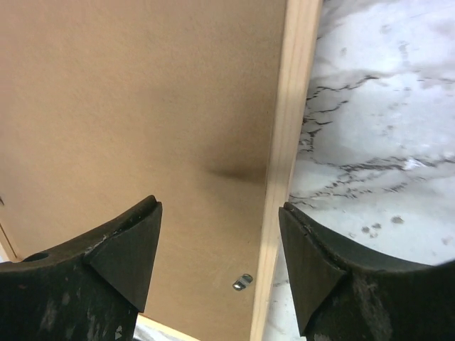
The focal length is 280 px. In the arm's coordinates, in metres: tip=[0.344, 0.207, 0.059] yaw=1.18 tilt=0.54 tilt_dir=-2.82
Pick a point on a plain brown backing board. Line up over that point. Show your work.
Plain brown backing board: pixel (131, 99)
Where the gripper would land: (238, 183)
Gap right in the image ≈ -0.072 m
Gap up in the image ≈ 0.047 m
Image right, in the arm's axes = (cos(yaw), sin(yaw)) = (cos(1.18), sin(1.18)) = (0.381, 0.925)
Image up, in the arm's axes = (-sin(yaw), cos(yaw)) = (-0.925, 0.381)
Move = gap right × image right + gap up × image up = -0.072 × (0.381, 0.925) + 0.047 × (-0.925, 0.381) = (-0.071, -0.049) m
New position = tip + move = (0.344, 0.207) + (-0.071, -0.049) = (0.273, 0.158) m
Distance to move = √((-0.071)² + (-0.049)²) = 0.086 m
Lined up already (within 0.02 m)? 0.086 ≥ 0.02, so no
